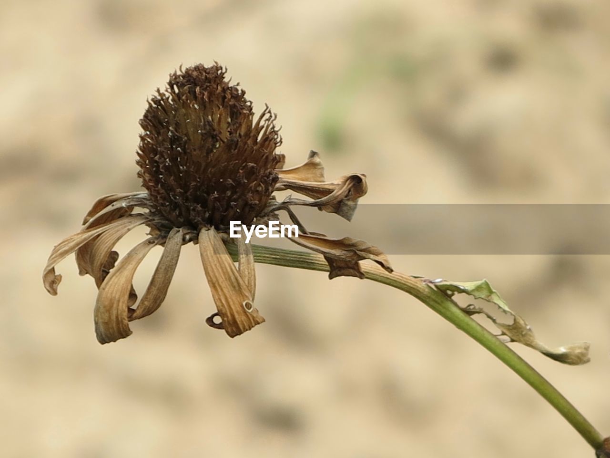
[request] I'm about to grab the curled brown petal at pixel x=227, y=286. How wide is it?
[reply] 0.6 centimeters
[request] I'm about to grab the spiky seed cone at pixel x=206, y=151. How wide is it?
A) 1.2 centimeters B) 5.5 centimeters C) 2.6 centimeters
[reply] C)
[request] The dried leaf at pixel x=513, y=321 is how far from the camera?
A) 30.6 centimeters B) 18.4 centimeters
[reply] B)
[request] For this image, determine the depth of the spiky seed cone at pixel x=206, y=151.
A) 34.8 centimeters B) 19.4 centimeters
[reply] B)
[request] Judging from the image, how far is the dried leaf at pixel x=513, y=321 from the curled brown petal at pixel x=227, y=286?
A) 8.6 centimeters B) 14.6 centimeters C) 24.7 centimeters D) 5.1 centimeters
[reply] D)
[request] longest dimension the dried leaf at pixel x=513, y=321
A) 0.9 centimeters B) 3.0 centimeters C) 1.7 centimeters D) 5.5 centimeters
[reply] B)
